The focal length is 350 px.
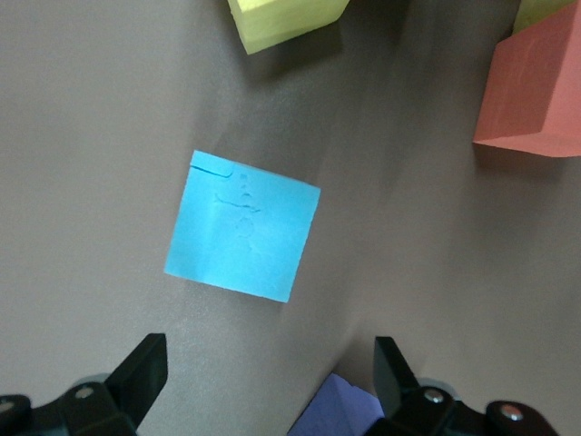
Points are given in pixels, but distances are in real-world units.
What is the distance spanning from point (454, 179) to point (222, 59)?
0.165 meters

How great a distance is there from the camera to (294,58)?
21.2 cm

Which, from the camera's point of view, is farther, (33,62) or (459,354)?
(459,354)

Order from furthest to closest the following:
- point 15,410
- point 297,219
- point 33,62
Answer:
point 33,62 > point 297,219 > point 15,410

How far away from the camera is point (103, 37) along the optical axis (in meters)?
0.201

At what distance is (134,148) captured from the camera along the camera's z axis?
0.696 ft

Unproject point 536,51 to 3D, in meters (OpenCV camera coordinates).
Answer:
(0.130, -0.091, 0.186)

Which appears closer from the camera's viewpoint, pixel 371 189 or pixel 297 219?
pixel 297 219

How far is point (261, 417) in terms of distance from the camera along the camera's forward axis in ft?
0.810

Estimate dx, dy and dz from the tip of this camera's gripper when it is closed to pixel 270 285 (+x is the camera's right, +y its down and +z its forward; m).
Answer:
(-0.001, -0.031, 0.007)

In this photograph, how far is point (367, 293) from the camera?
0.783 feet

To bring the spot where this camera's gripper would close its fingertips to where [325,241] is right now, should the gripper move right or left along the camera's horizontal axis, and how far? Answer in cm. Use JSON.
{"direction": "right", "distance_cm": 3.1}

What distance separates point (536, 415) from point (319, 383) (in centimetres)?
17.0

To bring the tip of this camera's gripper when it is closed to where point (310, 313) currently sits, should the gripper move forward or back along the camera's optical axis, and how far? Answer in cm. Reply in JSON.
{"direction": "forward", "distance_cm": 7.4}

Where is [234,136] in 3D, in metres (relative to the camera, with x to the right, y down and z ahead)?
(-0.036, -0.052, 0.216)

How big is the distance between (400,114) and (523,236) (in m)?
0.122

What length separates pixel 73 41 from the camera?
0.656ft

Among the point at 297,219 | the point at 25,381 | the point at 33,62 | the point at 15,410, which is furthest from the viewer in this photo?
the point at 25,381

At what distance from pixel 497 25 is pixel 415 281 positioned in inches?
6.73

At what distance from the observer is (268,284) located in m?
0.172

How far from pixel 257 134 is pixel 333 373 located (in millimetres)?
170

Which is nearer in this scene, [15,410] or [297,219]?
[15,410]

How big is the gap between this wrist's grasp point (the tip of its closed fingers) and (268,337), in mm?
76

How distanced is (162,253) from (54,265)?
6.7 centimetres

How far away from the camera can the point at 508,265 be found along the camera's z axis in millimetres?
244

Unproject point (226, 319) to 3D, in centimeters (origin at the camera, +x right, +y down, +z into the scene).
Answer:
(-4.4, 6.5, 23.4)

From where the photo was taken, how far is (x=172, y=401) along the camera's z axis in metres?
0.240
